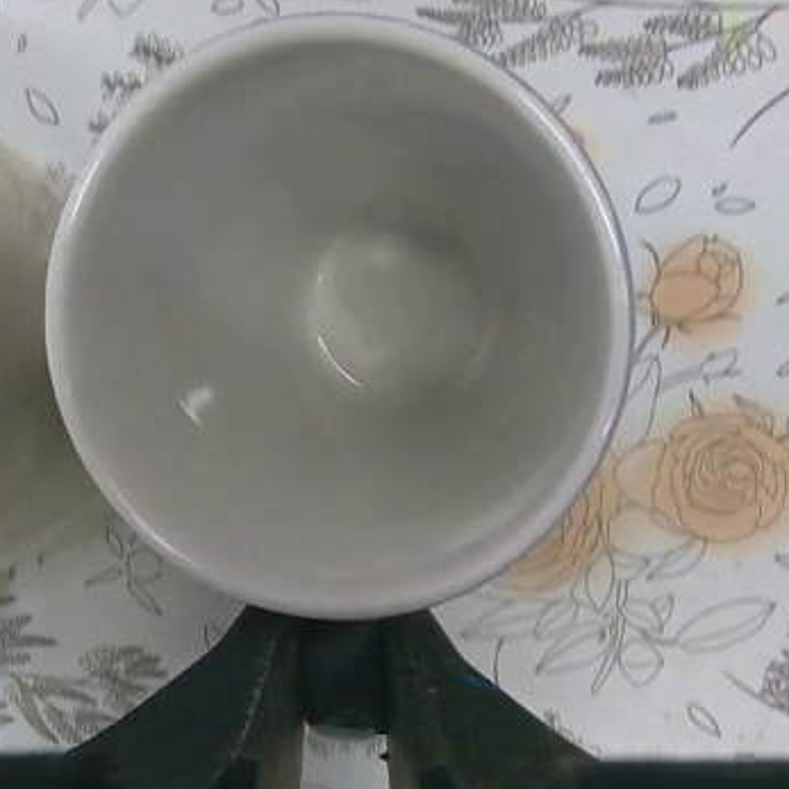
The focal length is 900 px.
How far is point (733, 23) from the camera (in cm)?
17.7
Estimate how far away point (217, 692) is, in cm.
9.5
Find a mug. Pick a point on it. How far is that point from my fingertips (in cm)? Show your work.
Where the fingertips would meet: pixel (346, 605), depth: about 14.9 cm
Mug: pixel (339, 317), depth: about 14.9 cm
Forward = object depth - fingertip depth = 14.9 - 14.9 = 0.0 cm
Right of the fingertips: about -0.1 cm
Down from the fingertips: about -4.8 cm
Straight-line distance = sqrt(forward^2 + right^2 + down^2) = sqrt(0.0^2 + (-0.1)^2 + (-4.8)^2) = 4.8 cm
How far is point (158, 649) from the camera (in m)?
0.20
